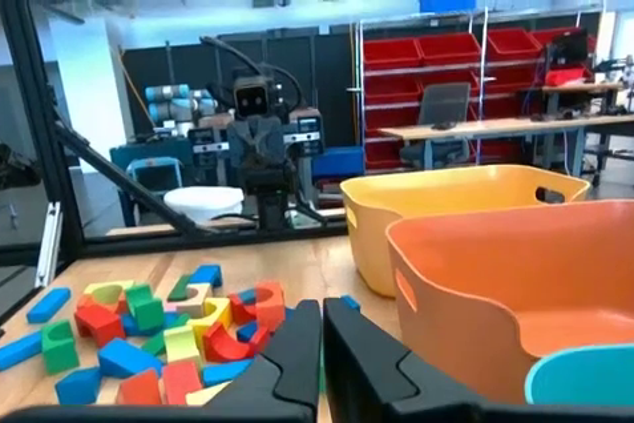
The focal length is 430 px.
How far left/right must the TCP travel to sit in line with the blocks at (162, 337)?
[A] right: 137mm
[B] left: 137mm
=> [B]
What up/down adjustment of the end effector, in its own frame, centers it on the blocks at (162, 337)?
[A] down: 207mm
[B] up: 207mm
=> [A]
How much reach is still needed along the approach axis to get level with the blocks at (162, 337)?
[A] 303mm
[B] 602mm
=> [A]
